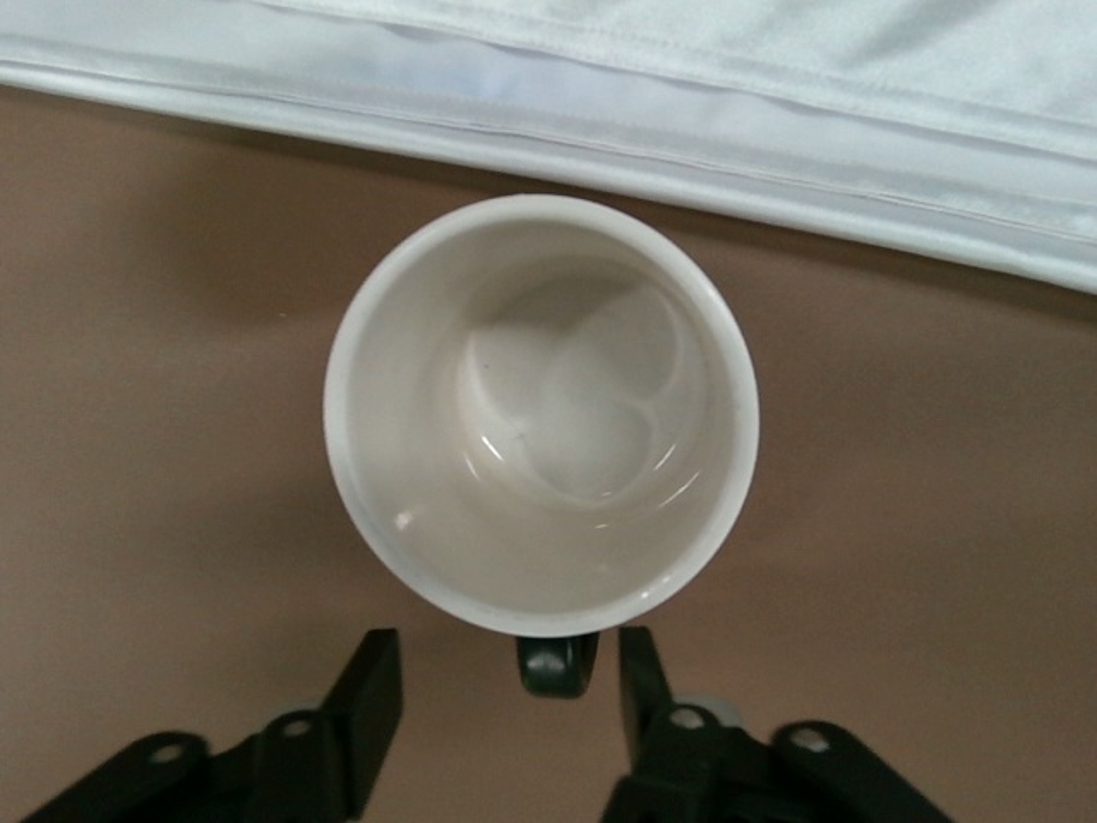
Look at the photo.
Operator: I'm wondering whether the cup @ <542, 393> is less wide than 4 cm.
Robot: nope
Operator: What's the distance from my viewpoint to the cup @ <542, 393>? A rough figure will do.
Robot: 8 in
